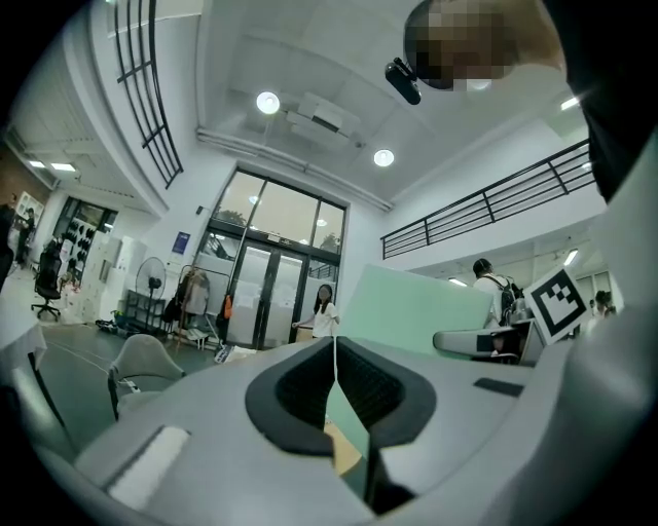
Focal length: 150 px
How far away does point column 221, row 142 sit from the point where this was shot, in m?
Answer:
2.756
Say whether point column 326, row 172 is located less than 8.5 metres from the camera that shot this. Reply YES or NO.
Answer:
YES
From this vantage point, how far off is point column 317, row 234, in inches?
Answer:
159.7
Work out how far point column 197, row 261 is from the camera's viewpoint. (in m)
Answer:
2.717
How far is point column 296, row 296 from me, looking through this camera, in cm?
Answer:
343.2
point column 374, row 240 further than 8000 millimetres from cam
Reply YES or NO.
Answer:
NO
